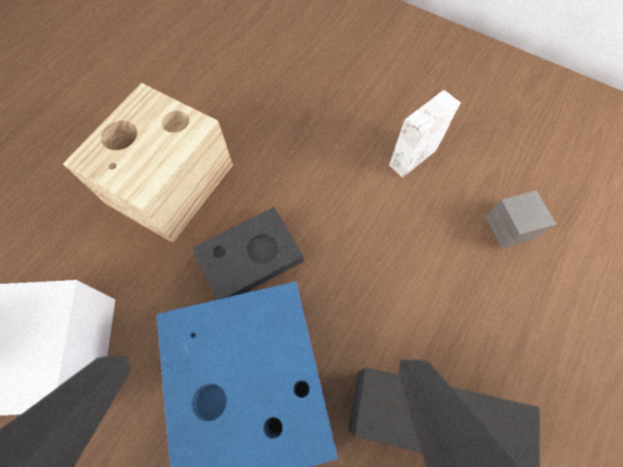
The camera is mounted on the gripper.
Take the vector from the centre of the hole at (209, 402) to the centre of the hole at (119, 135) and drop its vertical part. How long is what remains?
roughly 8.5 inches
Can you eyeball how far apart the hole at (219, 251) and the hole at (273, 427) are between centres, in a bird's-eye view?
roughly 5.6 inches
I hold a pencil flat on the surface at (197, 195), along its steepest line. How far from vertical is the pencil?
roughly 0 degrees
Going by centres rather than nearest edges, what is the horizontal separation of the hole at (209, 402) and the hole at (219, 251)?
roughly 4.6 inches
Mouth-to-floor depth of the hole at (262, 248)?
roughly 0.2 inches
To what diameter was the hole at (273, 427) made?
roughly 0.5 inches
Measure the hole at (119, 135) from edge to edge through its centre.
roughly 1.2 inches
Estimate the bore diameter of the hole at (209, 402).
roughly 0.9 inches
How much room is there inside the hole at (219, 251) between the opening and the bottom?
roughly 0.2 inches
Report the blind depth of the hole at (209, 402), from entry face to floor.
roughly 0.5 inches
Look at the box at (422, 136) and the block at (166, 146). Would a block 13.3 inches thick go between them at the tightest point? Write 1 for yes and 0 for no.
0
